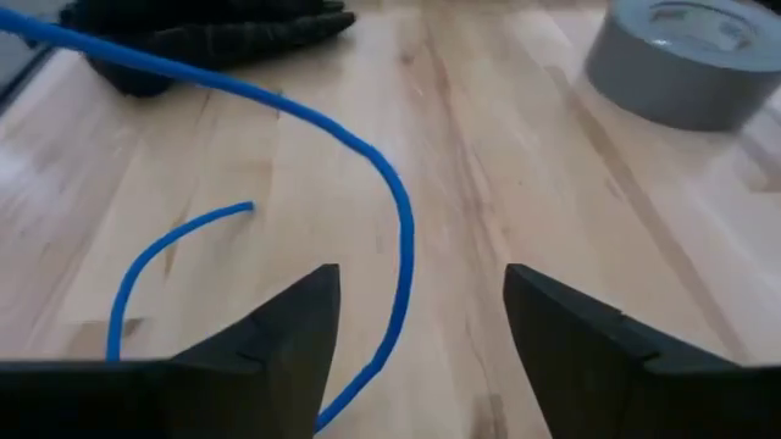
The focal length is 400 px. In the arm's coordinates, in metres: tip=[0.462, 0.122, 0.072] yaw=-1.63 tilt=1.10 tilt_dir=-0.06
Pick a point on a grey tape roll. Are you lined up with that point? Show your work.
Grey tape roll: at (685, 60)
Spot straight below the gripper: (411, 387)
Error right in the picture ~ 0.189 m
Error up in the picture ~ 0.197 m
Picture right, in the arm's axes = (cos(yaw), sin(yaw)) = (cos(-1.63), sin(-1.63)) = (-0.059, -0.998)
Picture up, in the arm's axes = (-sin(yaw), cos(yaw)) = (0.998, -0.059)
Move = error right * picture right + error up * picture up = 0.189 * (-0.059, -0.998) + 0.197 * (0.998, -0.059) = (0.185, -0.200) m
Goal = tip + move = (0.462, 0.122) + (0.185, -0.200) = (0.647, -0.078) m
Distance to move = sqrt(0.185**2 + (-0.200)**2) = 0.272 m
Lined up (within 0.02 m)? 0.272 >= 0.02, so no
